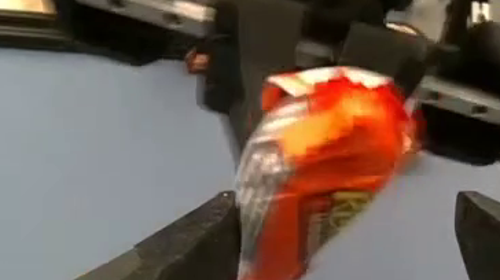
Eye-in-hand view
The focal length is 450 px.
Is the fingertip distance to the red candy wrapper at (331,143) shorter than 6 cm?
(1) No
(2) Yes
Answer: 2
